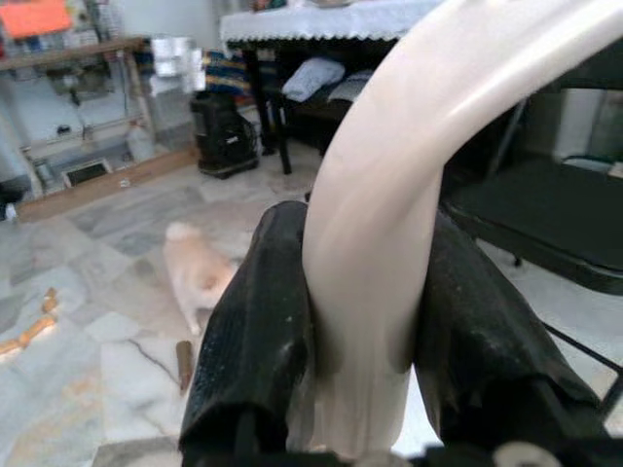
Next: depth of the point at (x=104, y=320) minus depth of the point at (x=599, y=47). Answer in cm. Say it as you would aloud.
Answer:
one hundred thirteen centimetres
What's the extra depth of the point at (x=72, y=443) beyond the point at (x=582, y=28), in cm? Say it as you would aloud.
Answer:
eighty-two centimetres
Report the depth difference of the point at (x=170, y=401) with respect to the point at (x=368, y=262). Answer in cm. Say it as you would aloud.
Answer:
eighty-eight centimetres
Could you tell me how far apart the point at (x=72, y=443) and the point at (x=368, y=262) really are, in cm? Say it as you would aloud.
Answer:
one hundred eleven centimetres
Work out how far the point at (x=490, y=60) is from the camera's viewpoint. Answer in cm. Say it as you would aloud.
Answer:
seven centimetres
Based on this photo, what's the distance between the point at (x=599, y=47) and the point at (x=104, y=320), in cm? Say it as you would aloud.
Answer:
one hundred thirty-seven centimetres
